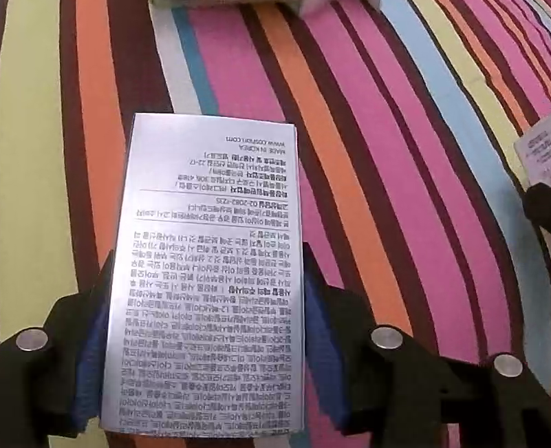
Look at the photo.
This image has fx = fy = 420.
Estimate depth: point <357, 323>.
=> 8.3 centimetres
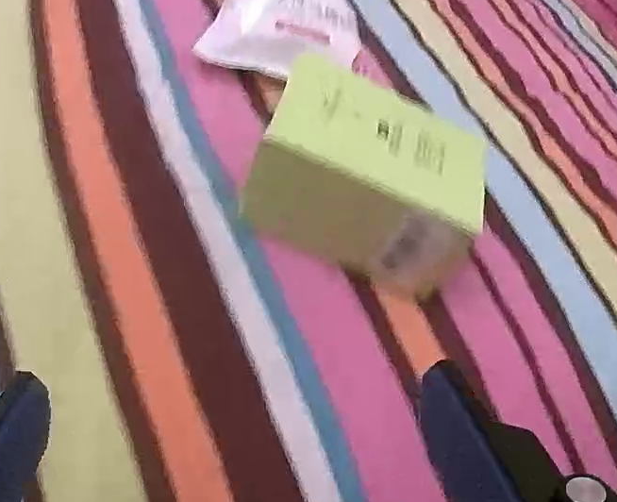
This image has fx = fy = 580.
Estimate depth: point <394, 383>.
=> 21.1 centimetres
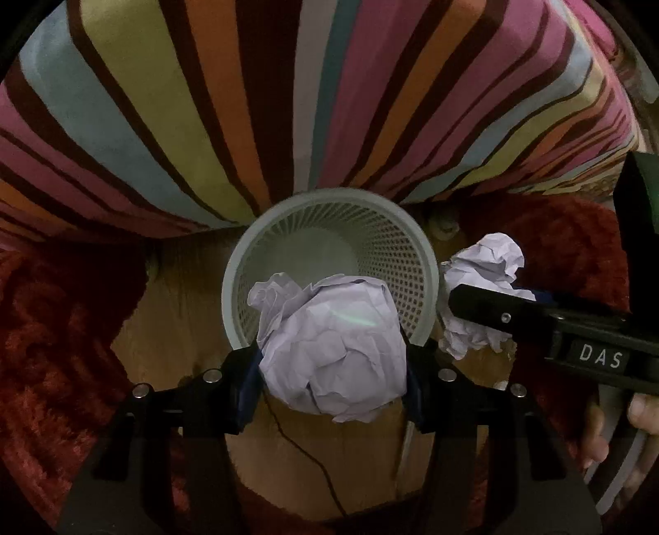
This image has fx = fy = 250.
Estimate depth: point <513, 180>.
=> 25.9 centimetres
